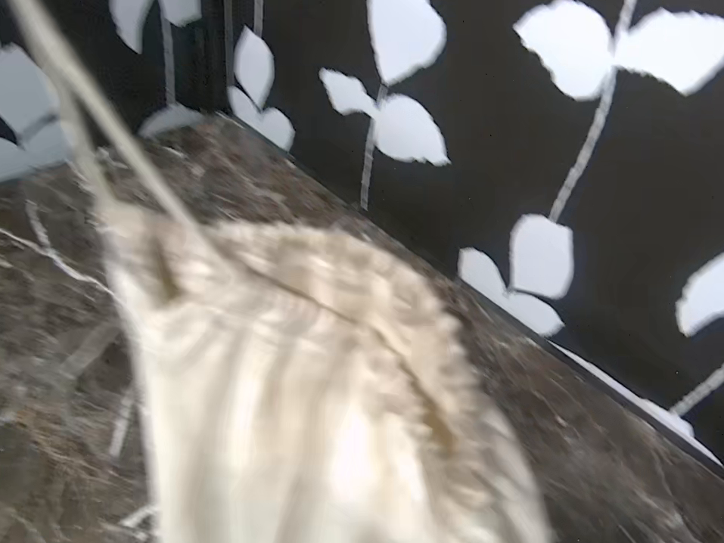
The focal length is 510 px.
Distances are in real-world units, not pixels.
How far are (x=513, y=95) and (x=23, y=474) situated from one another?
514 mm

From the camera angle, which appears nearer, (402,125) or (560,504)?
(560,504)

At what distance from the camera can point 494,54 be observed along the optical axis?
0.506 metres

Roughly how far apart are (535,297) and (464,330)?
99 mm

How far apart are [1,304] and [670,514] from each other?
0.622 m

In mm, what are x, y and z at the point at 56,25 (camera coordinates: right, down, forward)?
(-348, -259, 607)

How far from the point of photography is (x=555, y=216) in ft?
1.722

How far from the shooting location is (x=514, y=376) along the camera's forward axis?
50.9 centimetres

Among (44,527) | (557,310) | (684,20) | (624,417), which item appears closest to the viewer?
(44,527)

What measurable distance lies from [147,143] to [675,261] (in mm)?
627

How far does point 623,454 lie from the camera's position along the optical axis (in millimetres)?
463

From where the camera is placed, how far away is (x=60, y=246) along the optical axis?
0.527m

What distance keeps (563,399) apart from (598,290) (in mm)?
113

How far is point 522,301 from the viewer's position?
59.2 cm

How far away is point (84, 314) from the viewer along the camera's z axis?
0.470m

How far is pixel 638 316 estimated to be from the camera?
50.5 centimetres

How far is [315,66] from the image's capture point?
66.2 centimetres

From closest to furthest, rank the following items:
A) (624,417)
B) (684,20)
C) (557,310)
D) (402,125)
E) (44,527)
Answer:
(44,527)
(684,20)
(624,417)
(557,310)
(402,125)

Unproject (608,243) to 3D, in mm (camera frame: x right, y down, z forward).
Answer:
(243, -24, 499)

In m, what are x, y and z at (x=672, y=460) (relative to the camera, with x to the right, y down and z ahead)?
(0.296, 0.169, 0.468)

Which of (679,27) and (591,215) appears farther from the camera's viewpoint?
(591,215)

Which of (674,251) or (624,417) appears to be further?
(624,417)

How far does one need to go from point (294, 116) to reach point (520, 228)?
350mm
